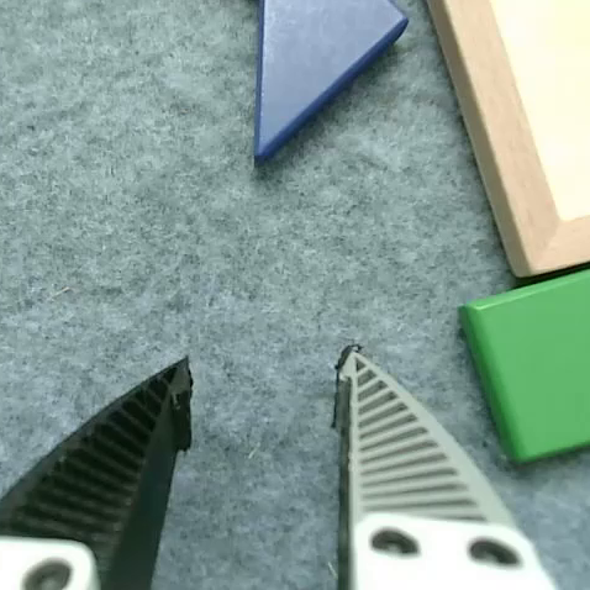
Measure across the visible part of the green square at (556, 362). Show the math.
Real size: about 3.4 cm
Endpoints: (535, 284), (579, 445)
Size in the image = sqrt((579 - 535)^2 + (445 - 284)^2) = 167 px
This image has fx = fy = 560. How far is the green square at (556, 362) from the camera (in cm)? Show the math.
Distance = focal length * real size / size in the image = 560 * 3.4 / 167 = 11.4 cm
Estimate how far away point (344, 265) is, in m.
0.13
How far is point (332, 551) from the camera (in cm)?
12.6
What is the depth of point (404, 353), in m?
0.13
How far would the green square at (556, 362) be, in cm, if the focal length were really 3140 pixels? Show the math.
Distance = focal length * real size / size in the image = 3140 * 3.4 / 167 = 63.9 cm
